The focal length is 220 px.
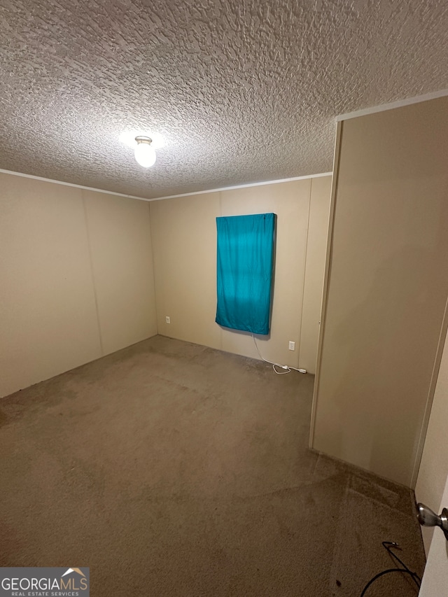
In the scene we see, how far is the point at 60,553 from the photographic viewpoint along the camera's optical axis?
1.16 meters

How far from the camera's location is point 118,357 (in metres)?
3.38

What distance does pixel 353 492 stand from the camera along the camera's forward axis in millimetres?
1476

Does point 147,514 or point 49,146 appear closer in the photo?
point 147,514

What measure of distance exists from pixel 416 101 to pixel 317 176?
1.41 meters

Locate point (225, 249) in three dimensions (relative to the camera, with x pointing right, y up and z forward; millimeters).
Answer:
(25, 689, 3158)

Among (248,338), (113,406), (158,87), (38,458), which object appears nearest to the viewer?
(158,87)

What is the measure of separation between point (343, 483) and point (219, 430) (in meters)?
0.98

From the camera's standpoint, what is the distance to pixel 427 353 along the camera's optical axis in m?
1.32

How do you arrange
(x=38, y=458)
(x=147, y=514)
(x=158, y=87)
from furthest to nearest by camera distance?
(x=38, y=458)
(x=147, y=514)
(x=158, y=87)

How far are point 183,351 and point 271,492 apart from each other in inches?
91.9

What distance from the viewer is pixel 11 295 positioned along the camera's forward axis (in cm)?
241

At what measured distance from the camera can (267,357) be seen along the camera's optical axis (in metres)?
3.20

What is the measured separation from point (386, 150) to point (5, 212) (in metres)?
3.32

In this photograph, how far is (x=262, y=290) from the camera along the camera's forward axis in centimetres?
299

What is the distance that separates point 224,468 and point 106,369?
6.96 ft

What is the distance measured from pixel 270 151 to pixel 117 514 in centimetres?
280

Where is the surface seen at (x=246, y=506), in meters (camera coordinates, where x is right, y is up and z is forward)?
(0.14, -1.29, 1.40)

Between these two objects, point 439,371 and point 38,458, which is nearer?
point 439,371

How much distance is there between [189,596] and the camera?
1023mm

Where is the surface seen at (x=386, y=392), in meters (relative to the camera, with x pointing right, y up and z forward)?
(1.05, -0.61, 1.46)

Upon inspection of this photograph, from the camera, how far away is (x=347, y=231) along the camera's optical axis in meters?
1.41

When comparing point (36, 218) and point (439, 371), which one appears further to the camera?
point (36, 218)
